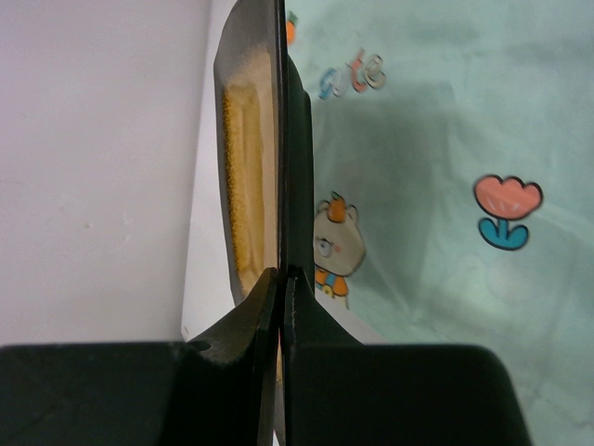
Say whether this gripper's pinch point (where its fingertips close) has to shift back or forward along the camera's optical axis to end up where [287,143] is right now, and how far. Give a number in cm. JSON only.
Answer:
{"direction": "back", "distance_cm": 2.1}

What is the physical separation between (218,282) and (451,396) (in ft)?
1.830

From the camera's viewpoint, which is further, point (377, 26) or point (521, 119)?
point (377, 26)

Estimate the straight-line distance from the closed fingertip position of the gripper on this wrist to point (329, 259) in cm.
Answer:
16.0

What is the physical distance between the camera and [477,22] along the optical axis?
7.47 inches

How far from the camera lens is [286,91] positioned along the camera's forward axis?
0.413ft

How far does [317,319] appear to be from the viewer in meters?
0.089

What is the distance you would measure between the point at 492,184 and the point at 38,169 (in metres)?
0.689

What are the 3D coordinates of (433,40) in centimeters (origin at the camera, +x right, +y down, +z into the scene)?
(8.0, -10.9, 21.4)

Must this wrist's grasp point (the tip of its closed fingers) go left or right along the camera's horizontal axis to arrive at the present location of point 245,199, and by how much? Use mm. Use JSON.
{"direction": "left", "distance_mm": 34}

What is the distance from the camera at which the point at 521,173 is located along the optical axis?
0.554 ft

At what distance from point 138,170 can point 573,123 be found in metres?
0.674

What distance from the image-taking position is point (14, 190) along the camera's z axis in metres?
0.603

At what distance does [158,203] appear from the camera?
713mm

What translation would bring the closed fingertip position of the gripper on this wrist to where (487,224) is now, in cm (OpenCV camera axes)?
(10.0, -2.0, 3.4)

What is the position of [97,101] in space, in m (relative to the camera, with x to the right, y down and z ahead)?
(-0.344, -0.212, 0.622)

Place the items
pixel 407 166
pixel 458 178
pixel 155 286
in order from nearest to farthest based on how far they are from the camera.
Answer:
pixel 458 178
pixel 407 166
pixel 155 286

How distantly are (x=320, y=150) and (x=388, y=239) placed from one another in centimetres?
11.2

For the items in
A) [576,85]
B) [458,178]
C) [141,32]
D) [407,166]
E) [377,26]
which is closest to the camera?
[576,85]

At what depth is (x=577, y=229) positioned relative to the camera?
0.487 ft

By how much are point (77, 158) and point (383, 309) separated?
609 mm

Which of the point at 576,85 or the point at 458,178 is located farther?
the point at 458,178

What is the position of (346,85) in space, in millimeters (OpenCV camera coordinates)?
(38, -111, 289)

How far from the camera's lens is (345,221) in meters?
0.288

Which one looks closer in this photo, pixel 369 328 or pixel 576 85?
pixel 576 85

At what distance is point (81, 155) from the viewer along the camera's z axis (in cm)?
63.3

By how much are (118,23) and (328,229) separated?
557 millimetres
